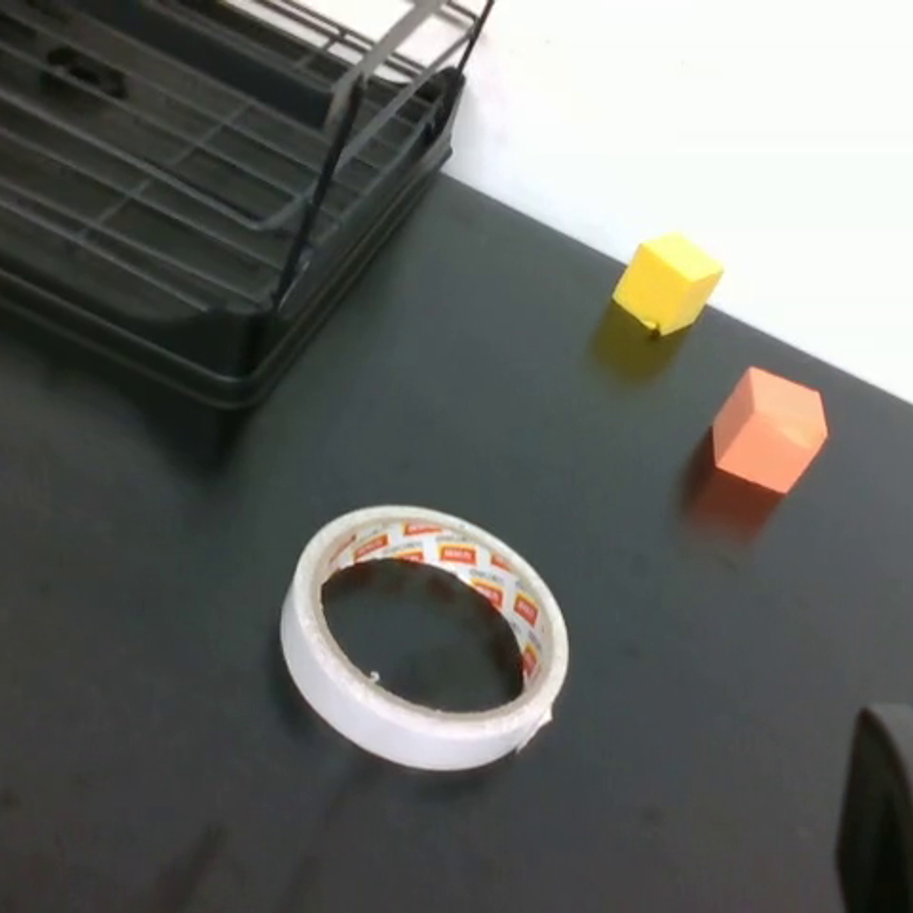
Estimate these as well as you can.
Between the tape roll and the small orange block at (769,432), the bigger one in real life is the tape roll.
direction to move the small orange block at (769,432) to reach the rack at (168,179), left or right: left
For the rack at (168,179) to get to the tape roll, it must be dragged across the image to the right.
Sliding the rack at (168,179) over to the small orange block at (769,432) would move it in the image in this vertical direction: down.
In this shot, the vertical image direction of the small orange block at (769,432) with respect to the tape roll is up.
In image terms, the vertical direction the tape roll must move to reach the small yellow block at (666,284) is up.
Against the small yellow block at (666,284), in depth from the camera, the tape roll is closer.
Compared with the small yellow block at (666,284), the rack at (168,179) sits to the left in the photo.
